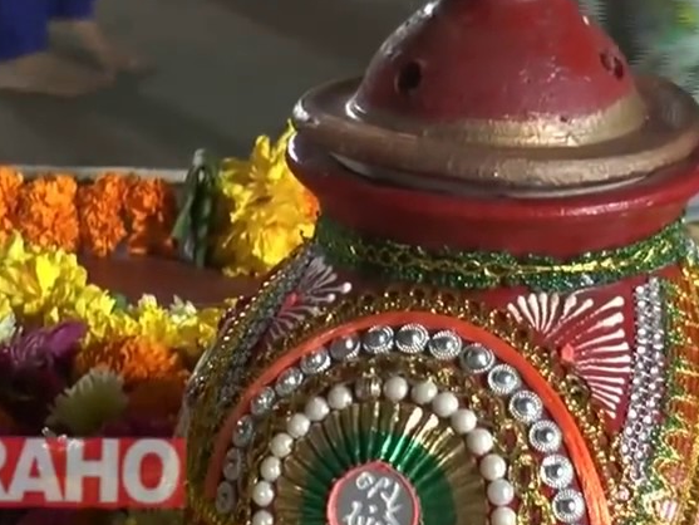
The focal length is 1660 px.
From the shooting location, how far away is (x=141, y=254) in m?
1.34

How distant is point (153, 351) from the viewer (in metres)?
1.04

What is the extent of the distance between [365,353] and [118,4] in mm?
1397

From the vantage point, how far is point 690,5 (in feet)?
4.68

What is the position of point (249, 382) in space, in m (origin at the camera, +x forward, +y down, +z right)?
(0.64, 0.05, -0.04)

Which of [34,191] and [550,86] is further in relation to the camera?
[34,191]

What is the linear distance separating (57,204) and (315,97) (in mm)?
707

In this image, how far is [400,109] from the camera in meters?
0.61

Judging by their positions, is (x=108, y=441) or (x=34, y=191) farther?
(x=34, y=191)

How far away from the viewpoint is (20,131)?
198cm

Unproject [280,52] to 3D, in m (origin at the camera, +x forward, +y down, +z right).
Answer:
(2.01, -0.25, -0.08)

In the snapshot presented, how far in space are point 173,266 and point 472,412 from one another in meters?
0.75

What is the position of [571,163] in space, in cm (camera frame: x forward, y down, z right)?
(58, -3, 8)

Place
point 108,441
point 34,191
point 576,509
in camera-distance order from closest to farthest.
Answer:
point 576,509 < point 108,441 < point 34,191

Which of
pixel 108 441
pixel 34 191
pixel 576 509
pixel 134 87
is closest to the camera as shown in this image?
pixel 576 509

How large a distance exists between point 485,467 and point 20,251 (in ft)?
2.27

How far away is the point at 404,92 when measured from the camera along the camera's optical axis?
0.61 m

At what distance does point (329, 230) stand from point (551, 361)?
108mm

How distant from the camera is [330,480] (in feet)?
1.99

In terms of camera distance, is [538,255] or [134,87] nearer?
[538,255]

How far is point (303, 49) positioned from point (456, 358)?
1.43 m

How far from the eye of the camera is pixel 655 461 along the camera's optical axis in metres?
0.60

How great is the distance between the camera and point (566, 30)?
615 millimetres
